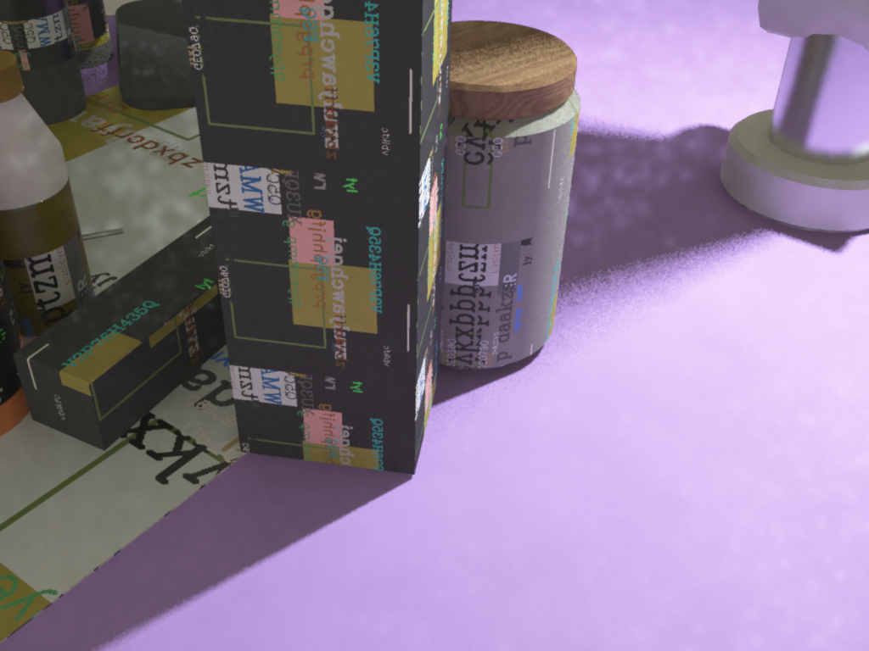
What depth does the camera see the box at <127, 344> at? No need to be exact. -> 41 centimeters
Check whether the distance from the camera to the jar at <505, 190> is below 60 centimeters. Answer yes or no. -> yes
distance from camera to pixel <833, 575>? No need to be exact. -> 37 centimeters
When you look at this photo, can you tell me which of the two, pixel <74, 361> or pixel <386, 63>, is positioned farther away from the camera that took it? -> pixel <74, 361>
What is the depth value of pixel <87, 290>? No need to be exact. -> 47 centimeters
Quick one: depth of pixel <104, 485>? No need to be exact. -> 40 centimeters
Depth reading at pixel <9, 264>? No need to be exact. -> 43 centimeters
